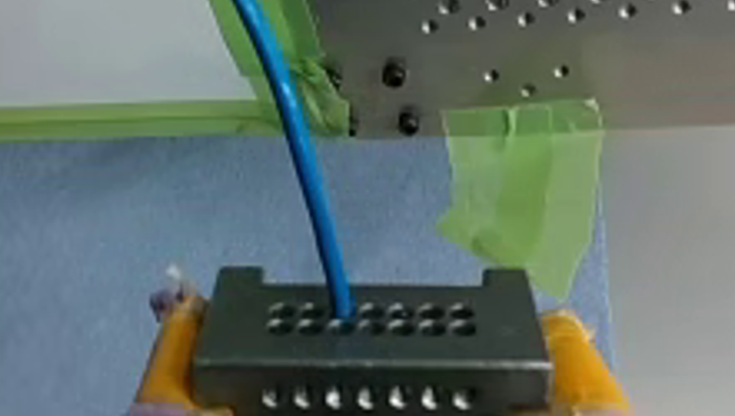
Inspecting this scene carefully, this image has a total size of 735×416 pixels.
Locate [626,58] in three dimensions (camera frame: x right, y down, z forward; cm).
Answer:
(10.8, -6.2, 41.7)

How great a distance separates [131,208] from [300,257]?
0.364 ft

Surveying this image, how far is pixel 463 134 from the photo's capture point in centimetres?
46.6

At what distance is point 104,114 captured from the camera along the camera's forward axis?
0.51 m

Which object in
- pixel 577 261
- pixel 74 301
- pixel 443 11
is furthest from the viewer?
pixel 74 301

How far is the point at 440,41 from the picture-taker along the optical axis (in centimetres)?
42.5

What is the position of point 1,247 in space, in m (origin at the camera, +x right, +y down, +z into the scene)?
(-0.234, 0.026, 0.641)

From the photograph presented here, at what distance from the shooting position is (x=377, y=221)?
0.61m

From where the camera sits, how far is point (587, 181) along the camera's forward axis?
1.490ft

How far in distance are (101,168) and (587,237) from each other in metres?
0.31

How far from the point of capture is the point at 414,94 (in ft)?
1.48

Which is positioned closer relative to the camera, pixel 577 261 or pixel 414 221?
pixel 577 261

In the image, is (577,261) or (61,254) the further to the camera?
(61,254)

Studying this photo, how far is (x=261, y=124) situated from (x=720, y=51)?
0.21m

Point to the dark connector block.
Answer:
(374,347)

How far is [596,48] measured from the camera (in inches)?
16.34

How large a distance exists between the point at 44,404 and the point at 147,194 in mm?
181

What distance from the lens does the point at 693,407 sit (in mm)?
728

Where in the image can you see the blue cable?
(274, 81)
